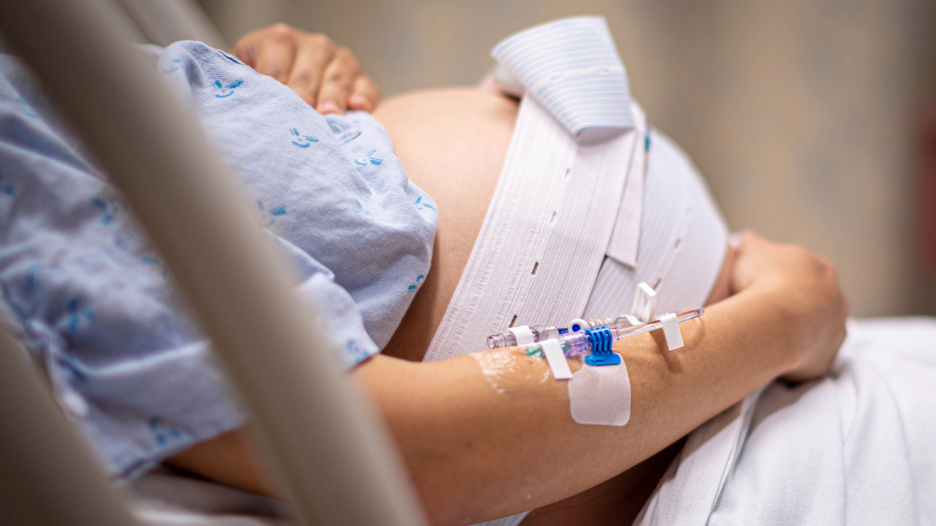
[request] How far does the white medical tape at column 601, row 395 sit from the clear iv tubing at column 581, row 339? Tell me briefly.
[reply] Around 3.0 centimetres.
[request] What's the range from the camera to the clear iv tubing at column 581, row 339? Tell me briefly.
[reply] Depth: 31.6 centimetres.
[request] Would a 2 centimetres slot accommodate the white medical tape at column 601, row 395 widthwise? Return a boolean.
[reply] false
